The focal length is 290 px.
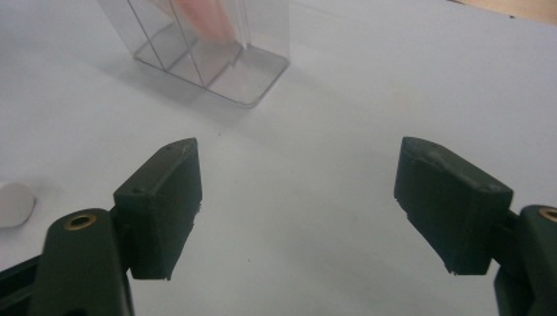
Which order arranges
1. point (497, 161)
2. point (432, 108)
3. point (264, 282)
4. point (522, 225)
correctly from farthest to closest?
point (432, 108)
point (497, 161)
point (264, 282)
point (522, 225)

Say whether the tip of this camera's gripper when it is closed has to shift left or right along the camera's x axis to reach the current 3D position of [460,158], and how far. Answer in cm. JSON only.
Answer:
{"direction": "right", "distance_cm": 4.4}

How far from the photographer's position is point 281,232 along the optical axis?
6.20 inches

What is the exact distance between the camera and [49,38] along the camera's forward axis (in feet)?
0.867

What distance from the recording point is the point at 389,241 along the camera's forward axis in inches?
5.98

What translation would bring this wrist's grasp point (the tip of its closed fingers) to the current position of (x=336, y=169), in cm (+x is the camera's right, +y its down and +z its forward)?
(2.7, 0.0, 6.4)

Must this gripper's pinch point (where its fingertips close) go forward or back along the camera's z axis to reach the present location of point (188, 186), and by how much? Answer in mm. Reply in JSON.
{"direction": "back", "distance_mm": 24}

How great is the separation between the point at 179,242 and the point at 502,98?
229 mm

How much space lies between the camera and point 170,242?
75mm

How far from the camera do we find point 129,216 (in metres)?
0.068

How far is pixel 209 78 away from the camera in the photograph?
0.201 metres

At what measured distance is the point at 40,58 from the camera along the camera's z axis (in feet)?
0.819

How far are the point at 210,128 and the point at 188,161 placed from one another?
0.372 ft

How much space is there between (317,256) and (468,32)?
22.5 cm

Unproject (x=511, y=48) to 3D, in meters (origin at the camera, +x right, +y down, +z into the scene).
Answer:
(0.183, -0.086, 0.223)

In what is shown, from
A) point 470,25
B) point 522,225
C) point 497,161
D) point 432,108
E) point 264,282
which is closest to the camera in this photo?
point 522,225

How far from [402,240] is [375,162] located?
0.049m

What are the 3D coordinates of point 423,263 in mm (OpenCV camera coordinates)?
(74, 54, 145)

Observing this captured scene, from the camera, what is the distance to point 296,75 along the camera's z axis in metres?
0.220

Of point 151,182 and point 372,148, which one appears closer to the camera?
point 151,182

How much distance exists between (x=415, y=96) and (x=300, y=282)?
15.0 cm

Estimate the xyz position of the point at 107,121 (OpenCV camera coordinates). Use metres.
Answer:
(-0.125, -0.026, 0.207)

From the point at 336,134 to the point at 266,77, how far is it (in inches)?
2.75

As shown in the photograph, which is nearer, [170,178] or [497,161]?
[170,178]

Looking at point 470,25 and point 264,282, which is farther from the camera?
point 470,25

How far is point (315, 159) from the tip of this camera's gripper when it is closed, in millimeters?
70

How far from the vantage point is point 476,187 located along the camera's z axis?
6.9 cm
